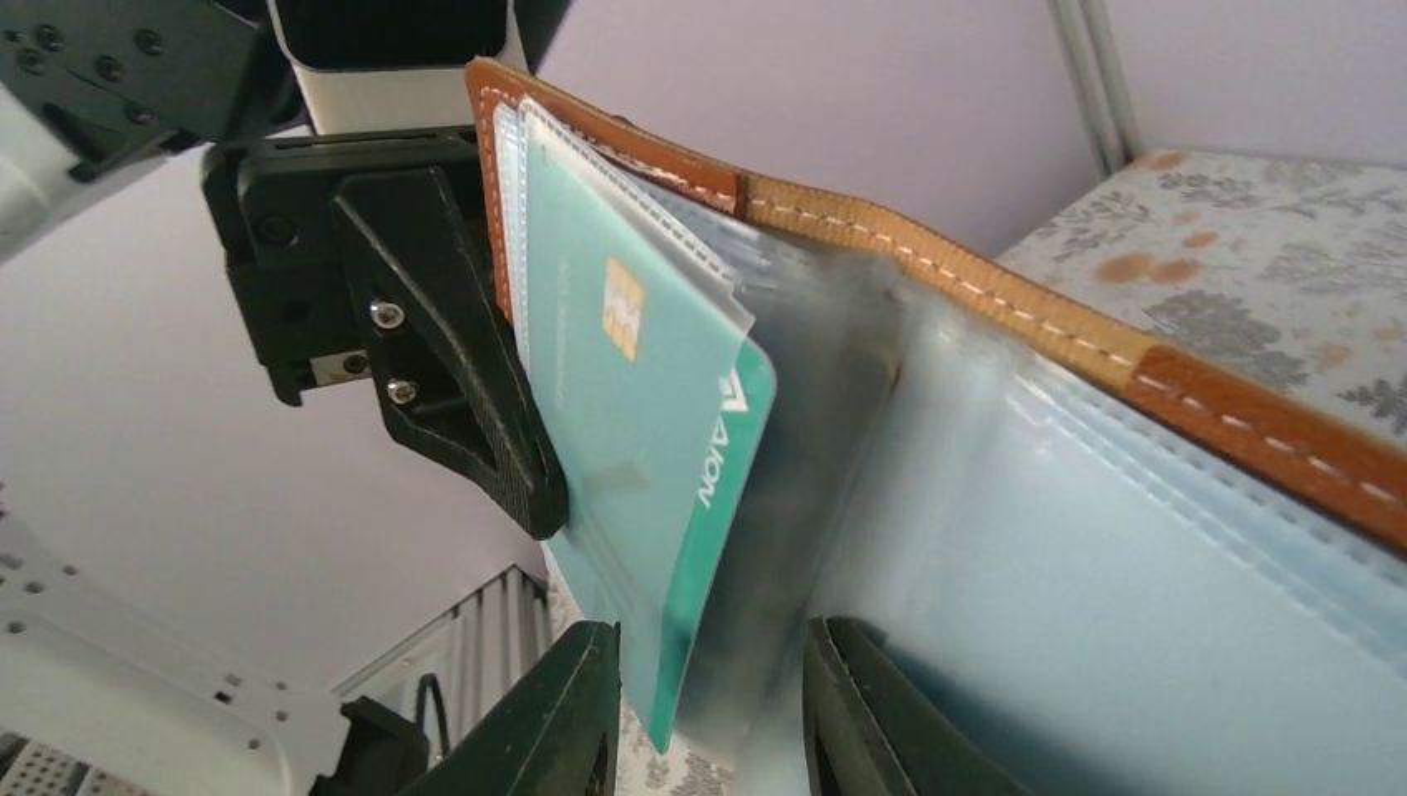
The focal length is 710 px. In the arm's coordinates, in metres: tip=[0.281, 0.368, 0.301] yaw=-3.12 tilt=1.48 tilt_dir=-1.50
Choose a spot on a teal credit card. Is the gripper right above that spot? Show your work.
Teal credit card: at (664, 448)
Where the gripper would land: (720, 657)
Offset right in the picture ~ 0.008 m (as if seen from straight overhead; perspective puts the point's pixel left of the landing spot)
Offset up in the picture ~ 0.007 m
Picture right, in the arm's axes = (cos(yaw), sin(yaw)) = (cos(-3.12), sin(-3.12)) = (-1.000, -0.022)
Picture up, in the arm's axes = (-sin(yaw), cos(yaw)) = (0.022, -1.000)
Move = offset right * picture right + offset up * picture up = 0.008 * (-1.000, -0.022) + 0.007 * (0.022, -1.000) = (-0.008, -0.007) m
New position = tip + move = (0.281, 0.368) + (-0.008, -0.007) = (0.273, 0.361) m
Length of the move = sqrt((-0.008)**2 + (-0.007)**2) = 0.011 m
Lined up (within 0.02 m)? 0.011 < 0.02, so yes
